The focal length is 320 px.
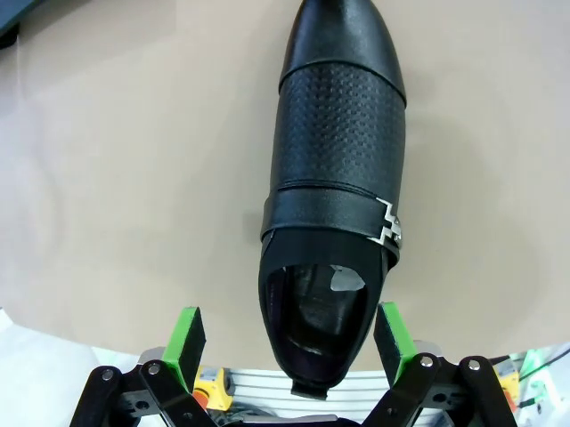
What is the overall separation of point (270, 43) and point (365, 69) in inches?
3.23

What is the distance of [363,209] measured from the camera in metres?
0.163

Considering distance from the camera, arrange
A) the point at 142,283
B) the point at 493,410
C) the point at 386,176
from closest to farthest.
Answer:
the point at 493,410 → the point at 386,176 → the point at 142,283

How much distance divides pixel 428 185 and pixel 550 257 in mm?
150

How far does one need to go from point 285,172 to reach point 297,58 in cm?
7.2

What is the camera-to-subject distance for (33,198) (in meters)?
0.302

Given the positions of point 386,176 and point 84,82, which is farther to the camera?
point 84,82

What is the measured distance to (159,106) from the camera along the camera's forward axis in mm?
242

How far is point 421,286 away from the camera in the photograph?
0.256 m

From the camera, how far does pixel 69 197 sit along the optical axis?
11.43 inches

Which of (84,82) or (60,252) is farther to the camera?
(60,252)

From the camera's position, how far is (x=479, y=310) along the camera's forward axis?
25.4 cm

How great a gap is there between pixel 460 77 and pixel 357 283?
0.547 ft

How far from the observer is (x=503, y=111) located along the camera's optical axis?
19.7 cm

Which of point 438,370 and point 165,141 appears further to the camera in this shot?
point 165,141

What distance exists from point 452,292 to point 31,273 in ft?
1.679

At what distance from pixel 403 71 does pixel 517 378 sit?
0.475 m

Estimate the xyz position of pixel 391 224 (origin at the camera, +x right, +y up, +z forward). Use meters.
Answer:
(0.057, -0.003, 0.168)

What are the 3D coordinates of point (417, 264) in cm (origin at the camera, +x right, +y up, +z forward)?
(10.9, -3.7, 25.1)

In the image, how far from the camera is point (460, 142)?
0.213 m

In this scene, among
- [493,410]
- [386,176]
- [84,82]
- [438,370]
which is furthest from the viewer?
[84,82]

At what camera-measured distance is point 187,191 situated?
26.3 centimetres

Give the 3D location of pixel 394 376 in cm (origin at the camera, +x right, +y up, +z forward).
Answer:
(3.9, -5.6, 10.1)
